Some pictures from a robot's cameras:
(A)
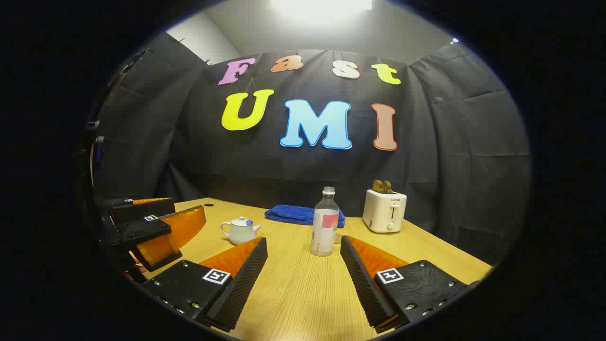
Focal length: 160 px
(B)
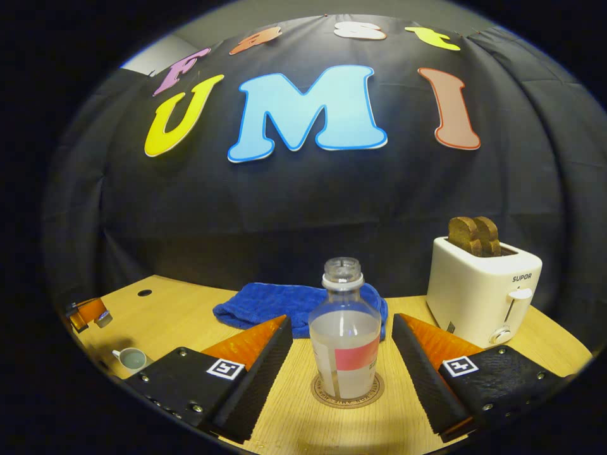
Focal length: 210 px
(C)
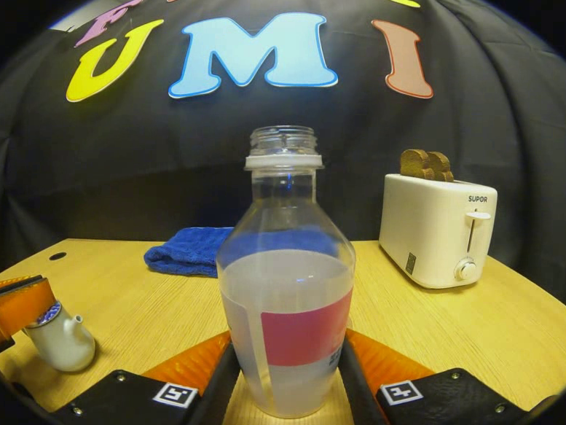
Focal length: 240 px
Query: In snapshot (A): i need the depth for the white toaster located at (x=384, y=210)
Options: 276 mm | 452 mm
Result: 452 mm
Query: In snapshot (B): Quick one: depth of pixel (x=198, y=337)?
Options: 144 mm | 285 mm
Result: 285 mm
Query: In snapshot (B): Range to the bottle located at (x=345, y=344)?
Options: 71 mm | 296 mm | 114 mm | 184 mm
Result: 114 mm
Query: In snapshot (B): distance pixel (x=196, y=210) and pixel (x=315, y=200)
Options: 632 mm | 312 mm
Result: 312 mm
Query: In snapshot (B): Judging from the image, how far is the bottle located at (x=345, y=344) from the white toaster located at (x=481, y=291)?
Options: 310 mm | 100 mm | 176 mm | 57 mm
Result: 176 mm
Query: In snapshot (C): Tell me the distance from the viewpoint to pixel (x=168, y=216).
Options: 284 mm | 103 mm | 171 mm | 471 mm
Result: 471 mm
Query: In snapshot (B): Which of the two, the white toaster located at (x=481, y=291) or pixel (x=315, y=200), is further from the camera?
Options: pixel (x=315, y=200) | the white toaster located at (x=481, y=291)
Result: pixel (x=315, y=200)
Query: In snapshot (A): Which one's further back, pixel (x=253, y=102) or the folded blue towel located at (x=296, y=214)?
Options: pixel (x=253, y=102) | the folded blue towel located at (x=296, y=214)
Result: pixel (x=253, y=102)
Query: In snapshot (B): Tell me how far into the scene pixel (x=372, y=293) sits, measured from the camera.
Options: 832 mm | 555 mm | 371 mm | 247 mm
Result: 371 mm
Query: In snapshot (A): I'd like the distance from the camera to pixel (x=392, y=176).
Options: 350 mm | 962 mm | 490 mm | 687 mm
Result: 687 mm
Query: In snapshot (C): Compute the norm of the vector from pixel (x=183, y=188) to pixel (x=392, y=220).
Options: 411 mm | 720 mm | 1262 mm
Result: 411 mm
